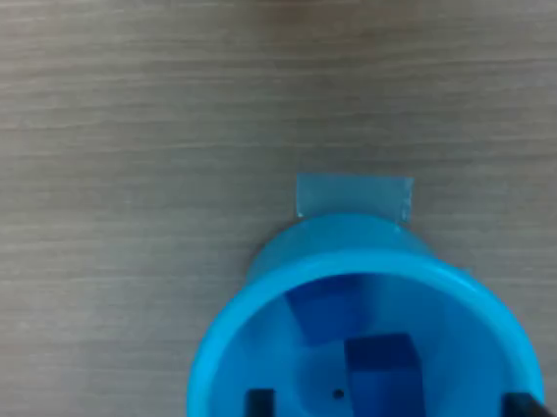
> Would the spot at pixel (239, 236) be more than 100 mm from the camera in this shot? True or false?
True
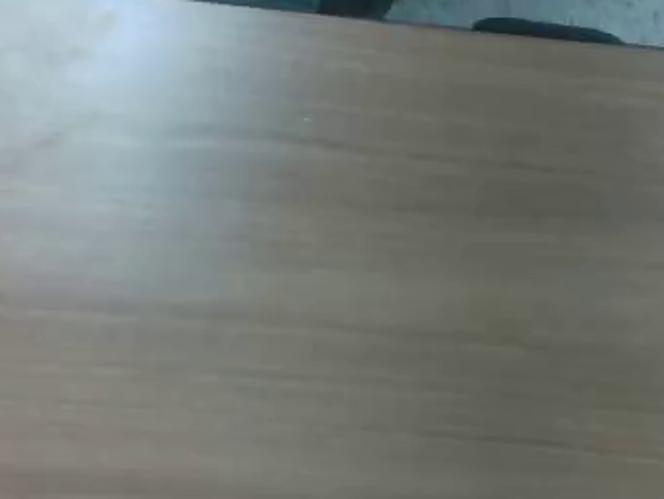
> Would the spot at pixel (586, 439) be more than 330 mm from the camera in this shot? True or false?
True
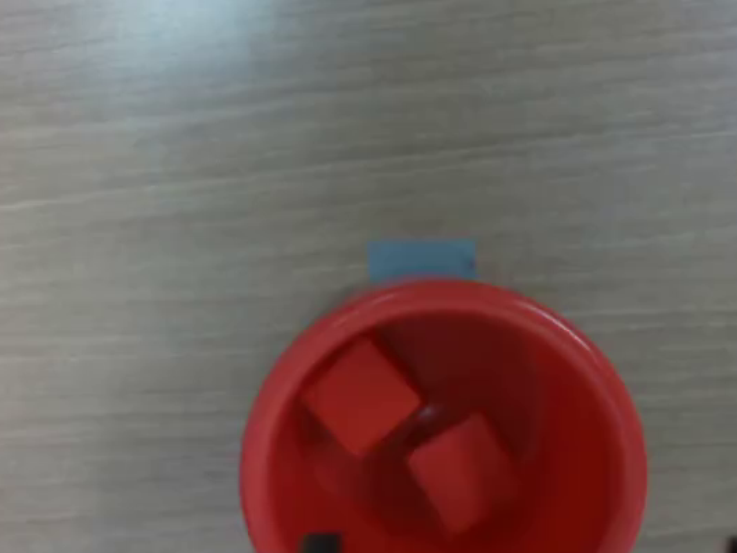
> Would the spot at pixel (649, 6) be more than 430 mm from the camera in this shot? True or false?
False
